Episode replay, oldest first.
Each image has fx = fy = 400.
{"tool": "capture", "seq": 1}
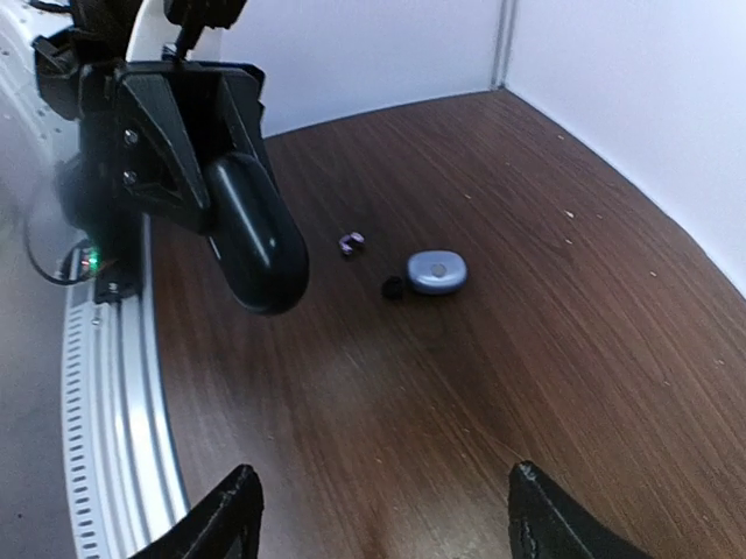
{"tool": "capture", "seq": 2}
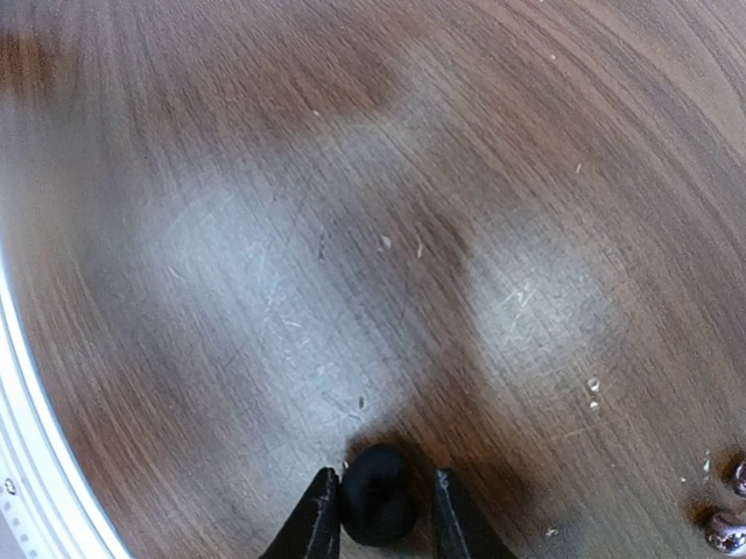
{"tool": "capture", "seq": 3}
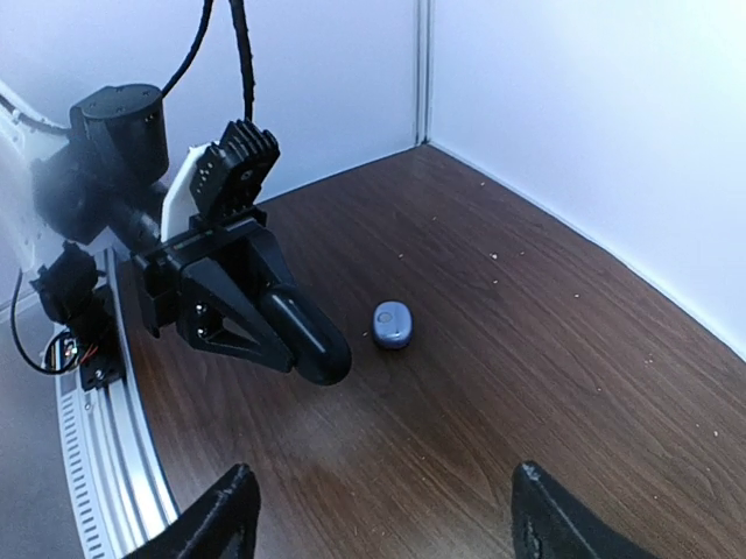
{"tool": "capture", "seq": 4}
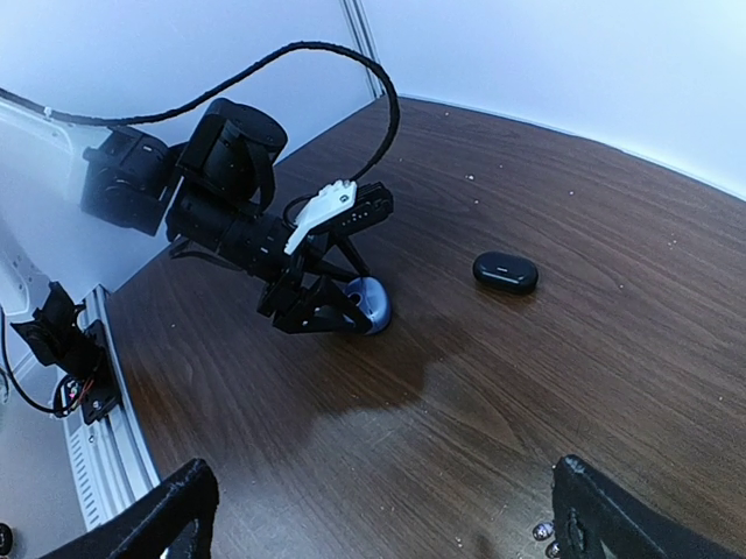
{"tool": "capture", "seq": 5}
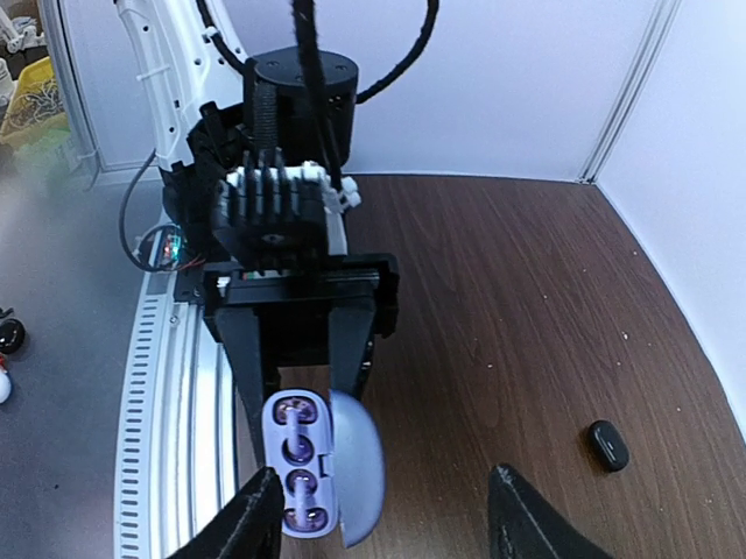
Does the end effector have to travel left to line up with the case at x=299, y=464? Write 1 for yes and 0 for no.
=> 1
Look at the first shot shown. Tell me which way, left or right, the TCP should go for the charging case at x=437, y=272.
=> right
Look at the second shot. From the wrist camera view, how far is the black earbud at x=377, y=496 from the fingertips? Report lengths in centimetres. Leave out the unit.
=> 0.3
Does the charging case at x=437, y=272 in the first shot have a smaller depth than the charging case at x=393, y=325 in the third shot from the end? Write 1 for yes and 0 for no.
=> 1
